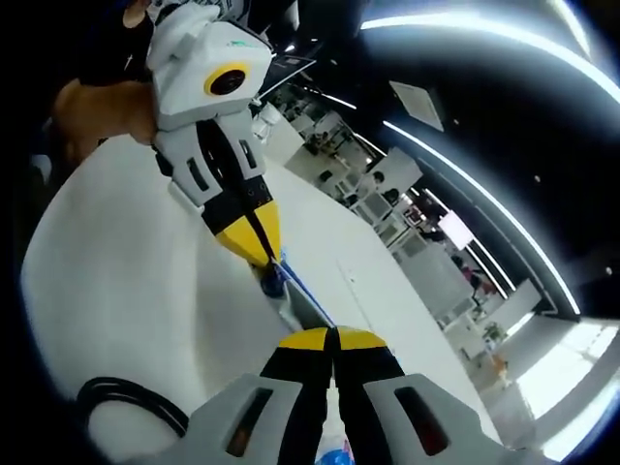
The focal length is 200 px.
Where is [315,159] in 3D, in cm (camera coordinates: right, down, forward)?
(-35.3, -194.5, 492.7)

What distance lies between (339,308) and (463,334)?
3.018 meters

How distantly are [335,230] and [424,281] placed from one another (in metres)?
0.846

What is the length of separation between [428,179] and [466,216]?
1355 mm

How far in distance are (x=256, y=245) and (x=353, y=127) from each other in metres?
5.877

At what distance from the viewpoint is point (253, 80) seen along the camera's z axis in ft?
0.341

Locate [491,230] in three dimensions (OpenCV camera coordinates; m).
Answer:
(4.208, -0.170, 4.132)

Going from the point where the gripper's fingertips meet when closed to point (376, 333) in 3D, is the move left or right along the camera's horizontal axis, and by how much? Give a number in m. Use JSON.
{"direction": "right", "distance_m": 0.087}

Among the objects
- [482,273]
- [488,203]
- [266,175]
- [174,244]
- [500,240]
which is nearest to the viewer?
[174,244]

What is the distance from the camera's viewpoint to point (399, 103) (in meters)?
3.435

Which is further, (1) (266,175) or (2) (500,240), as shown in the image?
(2) (500,240)

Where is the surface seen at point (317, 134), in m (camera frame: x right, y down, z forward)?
(-0.321, -2.713, 4.975)

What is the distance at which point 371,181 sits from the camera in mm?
3362

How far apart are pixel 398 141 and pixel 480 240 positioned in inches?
131.58

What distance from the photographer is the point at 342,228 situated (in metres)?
0.731

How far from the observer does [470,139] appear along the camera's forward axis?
2.554 metres

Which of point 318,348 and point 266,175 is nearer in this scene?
point 318,348

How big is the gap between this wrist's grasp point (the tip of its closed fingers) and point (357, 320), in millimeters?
280

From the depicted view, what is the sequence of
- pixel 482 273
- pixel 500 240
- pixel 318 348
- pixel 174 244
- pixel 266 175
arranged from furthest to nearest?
pixel 482 273, pixel 500 240, pixel 266 175, pixel 174 244, pixel 318 348

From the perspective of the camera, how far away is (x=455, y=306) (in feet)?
3.394

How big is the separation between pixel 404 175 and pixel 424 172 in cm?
59.2

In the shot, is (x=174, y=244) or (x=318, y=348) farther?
(x=174, y=244)

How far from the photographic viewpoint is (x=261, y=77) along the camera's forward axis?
10.6cm

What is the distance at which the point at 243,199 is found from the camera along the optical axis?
0.139 m

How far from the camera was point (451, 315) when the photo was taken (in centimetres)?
205.9

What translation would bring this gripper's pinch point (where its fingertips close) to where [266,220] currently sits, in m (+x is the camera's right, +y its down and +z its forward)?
(-0.058, -0.067, 0.021)

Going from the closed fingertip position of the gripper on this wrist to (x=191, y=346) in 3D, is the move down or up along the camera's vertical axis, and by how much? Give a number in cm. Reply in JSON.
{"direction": "down", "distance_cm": 4.7}
